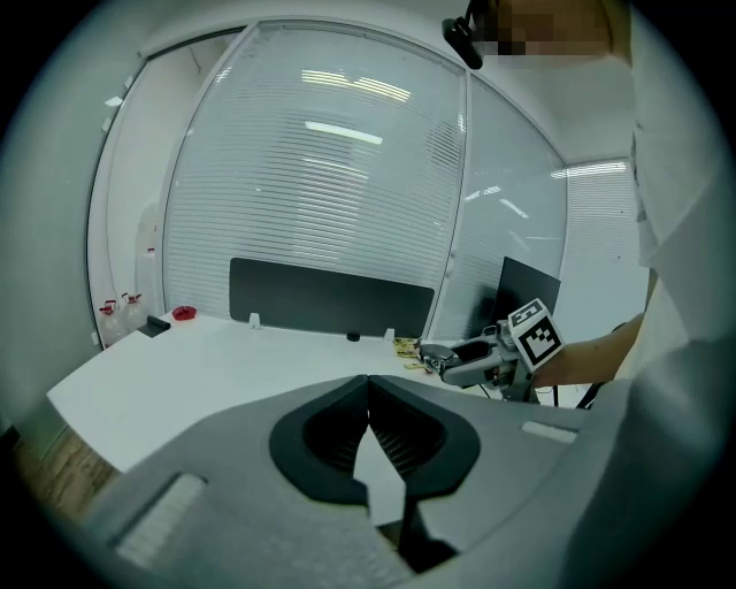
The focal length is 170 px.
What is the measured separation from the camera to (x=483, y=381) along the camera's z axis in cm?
21.5

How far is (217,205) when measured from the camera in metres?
0.492

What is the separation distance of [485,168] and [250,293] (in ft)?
4.102

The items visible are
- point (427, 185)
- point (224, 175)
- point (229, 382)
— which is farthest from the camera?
point (427, 185)

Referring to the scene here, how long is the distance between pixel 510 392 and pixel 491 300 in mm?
836

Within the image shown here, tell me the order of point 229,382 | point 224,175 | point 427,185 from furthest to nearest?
1. point 427,185
2. point 224,175
3. point 229,382

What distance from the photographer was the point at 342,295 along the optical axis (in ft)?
2.110

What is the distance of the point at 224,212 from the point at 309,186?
33.8 centimetres

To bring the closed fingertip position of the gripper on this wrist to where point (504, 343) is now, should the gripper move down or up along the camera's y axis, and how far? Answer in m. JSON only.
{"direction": "down", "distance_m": 0.027}

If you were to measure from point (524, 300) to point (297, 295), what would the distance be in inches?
43.06

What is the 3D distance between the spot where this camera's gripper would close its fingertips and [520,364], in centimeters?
22.7

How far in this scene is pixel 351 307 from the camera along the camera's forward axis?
0.665 m

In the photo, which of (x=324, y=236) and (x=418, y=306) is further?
(x=418, y=306)

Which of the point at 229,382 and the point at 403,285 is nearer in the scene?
the point at 229,382

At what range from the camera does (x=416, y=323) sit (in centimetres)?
75.0

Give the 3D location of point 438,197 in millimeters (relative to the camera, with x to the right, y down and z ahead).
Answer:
(314, -418, 682)

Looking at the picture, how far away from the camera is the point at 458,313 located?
829 millimetres

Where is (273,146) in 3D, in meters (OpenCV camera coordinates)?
(-0.357, -0.548, 0.491)

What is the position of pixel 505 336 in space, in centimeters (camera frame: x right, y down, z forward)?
(22.0, 7.2, 23.0)

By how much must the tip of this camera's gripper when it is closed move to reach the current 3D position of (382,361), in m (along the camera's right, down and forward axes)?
(0.042, 0.188, 0.460)

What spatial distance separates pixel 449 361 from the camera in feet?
0.844

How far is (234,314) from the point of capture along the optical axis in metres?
0.570

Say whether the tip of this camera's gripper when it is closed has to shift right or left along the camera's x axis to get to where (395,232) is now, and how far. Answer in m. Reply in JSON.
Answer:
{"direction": "right", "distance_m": 0.102}

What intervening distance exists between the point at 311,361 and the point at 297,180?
63.1 cm

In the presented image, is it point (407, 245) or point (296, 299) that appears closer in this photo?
point (296, 299)

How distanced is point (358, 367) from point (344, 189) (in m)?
0.630

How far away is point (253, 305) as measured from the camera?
580mm
